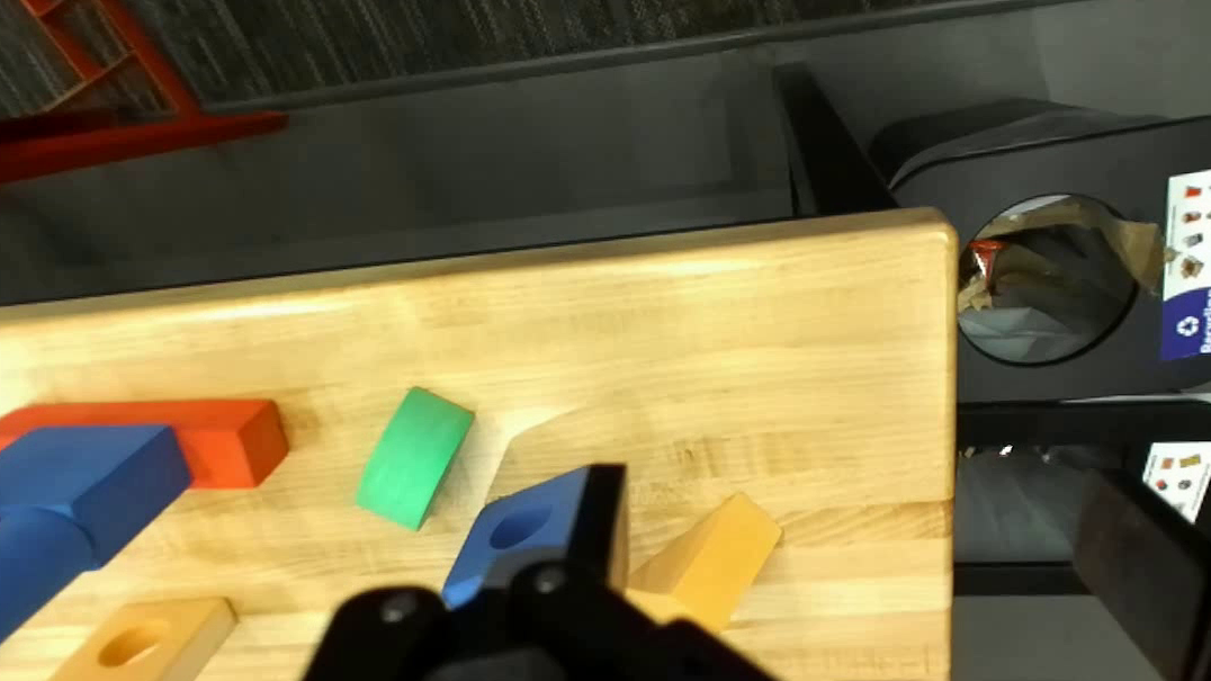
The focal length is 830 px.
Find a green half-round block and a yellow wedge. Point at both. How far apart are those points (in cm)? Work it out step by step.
Green half-round block: at (415, 456), depth ~ 43.0 cm
Yellow wedge: at (726, 563), depth ~ 45.6 cm
Offset across the image ~ 17.3 cm
Depth offset = 45.6 - 43.0 = 2.6 cm
Straight-line distance = sqrt(offset across the image**2 + depth offset**2) = sqrt(17.3**2 + 2.6**2) = 17.5 cm
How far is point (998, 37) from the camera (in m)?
1.231
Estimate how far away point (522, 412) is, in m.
0.455
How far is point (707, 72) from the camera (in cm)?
127.9
